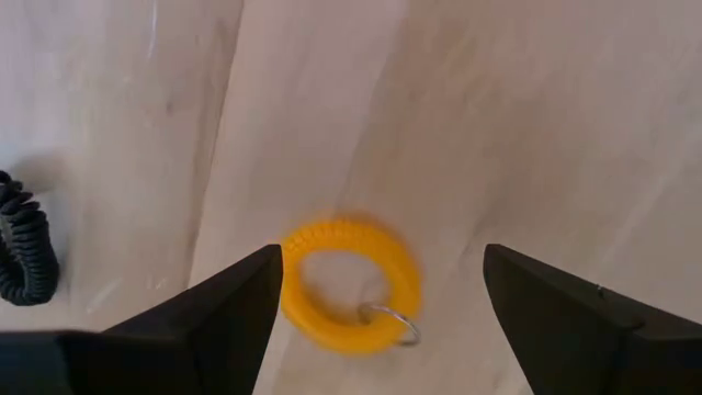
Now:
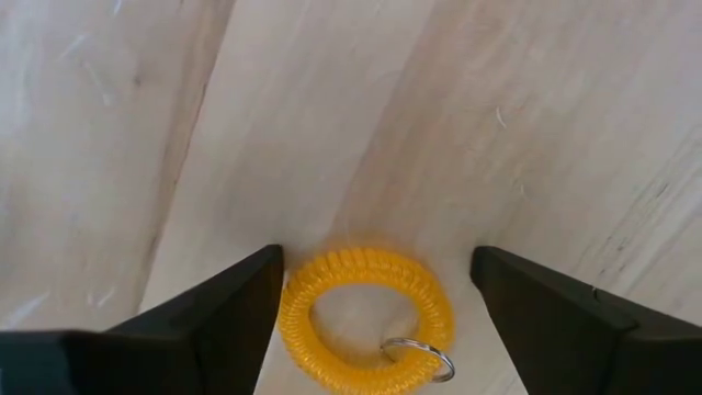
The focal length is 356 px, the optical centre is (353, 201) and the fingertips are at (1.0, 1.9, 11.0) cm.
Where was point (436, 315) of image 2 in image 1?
[407, 288]
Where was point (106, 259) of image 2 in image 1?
[160, 252]
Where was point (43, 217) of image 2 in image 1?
[112, 222]
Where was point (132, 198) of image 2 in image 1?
[175, 202]
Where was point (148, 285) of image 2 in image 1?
[192, 270]
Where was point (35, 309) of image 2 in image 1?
[109, 295]
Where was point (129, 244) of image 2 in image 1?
[175, 237]
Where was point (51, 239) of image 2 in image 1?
[119, 239]
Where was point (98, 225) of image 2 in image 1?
[151, 222]
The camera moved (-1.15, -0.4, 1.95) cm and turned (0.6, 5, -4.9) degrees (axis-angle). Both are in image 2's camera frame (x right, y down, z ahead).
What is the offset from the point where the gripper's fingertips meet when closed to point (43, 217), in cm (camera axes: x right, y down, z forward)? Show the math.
Same point in image 1: (112, 222)
Lens distortion: small
Without the rotation = (112, 222) rotated by (-0.6, -5, 4.9) degrees = (62, 204)
Shift in x = 62 - 43 = 19 px
Pixels from centre = 62 - 353 = -291 px
Depth = (focal length * move right - pixels from centre * move ahead) / shift = (356 * (-1.15) - (-291) * 1.95) / 19 = (-409.4 - (-567.45)) / 19 = 158.05 / 19 = 8.3 cm
Right of the camera: about -7.4 cm
Down from the camera: about 0.4 cm
From the fingertips = (right, down, depth) - fingertips = (-7.4, 0.4, 8.3) - (1.0, 1.9, 11.0) = (-8.4, -1.5, -2.7) cm
Would the fingertips close on that exact spot? no
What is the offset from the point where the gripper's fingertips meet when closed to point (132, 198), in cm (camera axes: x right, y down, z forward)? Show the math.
Same point in image 1: (175, 202)
Lens distortion: small
Without the rotation = (175, 202) rotated by (-0.6, -5, 4.9) degrees = (135, 189)
Shift in y = 189 - 198 = -9 px, too small to triangulate
Estimated depth: about 9.0 cm
Right of the camera = (x - centre x) * depth / focal length = (132 - 353) * 9.0 / 356 = -5.6 cm
Down from the camera = (y - centre y) * depth / focal length = (198 - 201) * 9.0 / 356 = -0.1 cm
From the fingertips = (right, down, depth) - fingertips = (-5.6, -0.1, 9.0) - (1.0, 1.9, 11.0) = (-6.6, -2.0, -2.0) cm
Would the fingertips close on that exact spot? no
